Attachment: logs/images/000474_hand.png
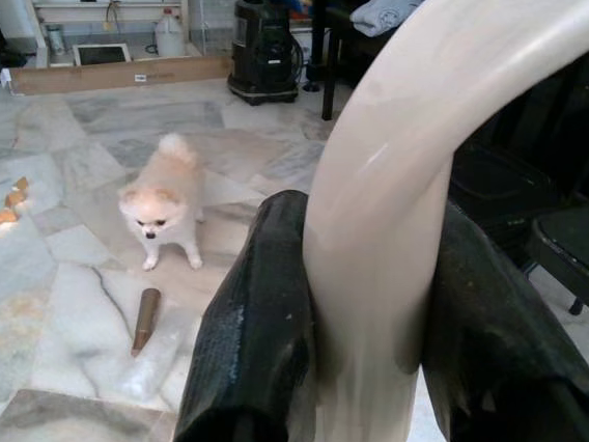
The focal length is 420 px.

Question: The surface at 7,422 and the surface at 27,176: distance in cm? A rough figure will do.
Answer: Estimated: 79 cm.

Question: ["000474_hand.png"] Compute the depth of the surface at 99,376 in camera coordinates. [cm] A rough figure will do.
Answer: 81 cm, roughly.

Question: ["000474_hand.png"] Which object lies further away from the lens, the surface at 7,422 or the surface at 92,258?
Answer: It's the surface at 92,258.

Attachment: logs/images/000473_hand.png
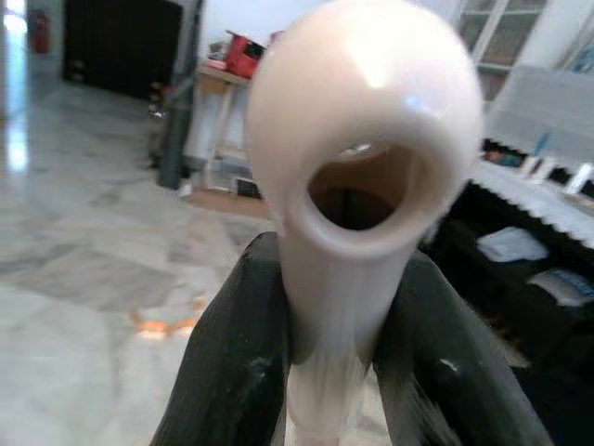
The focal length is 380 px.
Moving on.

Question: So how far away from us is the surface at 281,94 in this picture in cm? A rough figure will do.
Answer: The depth is 6 cm.

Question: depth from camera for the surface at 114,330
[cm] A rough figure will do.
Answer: 108 cm.

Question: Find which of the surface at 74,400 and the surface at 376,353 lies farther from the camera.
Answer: The surface at 74,400 is the more distant one.

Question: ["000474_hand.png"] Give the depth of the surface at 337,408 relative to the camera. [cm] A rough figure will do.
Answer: Estimated at 8 cm.

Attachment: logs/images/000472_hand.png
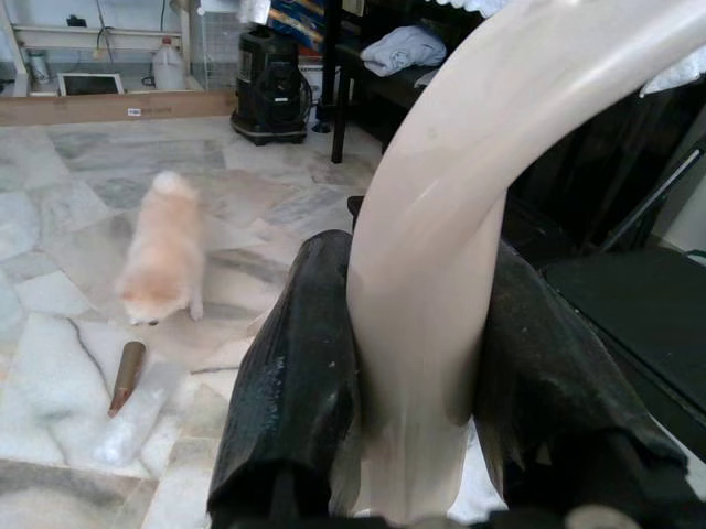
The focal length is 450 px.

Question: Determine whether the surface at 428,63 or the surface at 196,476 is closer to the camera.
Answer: The surface at 196,476 is closer to the camera.

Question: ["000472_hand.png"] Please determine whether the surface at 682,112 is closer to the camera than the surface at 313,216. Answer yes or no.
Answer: Yes.

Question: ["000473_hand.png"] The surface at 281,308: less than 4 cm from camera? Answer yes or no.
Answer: No.

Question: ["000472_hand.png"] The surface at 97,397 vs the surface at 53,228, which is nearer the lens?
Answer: The closer one is the surface at 97,397.

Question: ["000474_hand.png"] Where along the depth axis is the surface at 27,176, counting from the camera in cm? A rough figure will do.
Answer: It's 128 cm away.

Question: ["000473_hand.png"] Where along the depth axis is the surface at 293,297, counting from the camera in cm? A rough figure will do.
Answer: That's 7 cm.

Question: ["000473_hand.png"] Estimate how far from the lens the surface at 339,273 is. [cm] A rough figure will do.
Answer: It's roughly 6 cm from the lens.

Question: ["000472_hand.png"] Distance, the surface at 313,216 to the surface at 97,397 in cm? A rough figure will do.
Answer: That's roughly 80 cm.

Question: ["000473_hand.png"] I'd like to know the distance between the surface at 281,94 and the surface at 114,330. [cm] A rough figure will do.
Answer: Around 120 cm, point to point.

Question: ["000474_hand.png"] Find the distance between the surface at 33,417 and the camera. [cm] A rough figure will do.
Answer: 75 cm.

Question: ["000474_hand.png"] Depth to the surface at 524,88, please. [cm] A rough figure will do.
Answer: The depth is 7 cm.

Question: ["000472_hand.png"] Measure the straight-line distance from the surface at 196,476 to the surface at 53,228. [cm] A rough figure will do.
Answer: Around 84 cm, point to point.

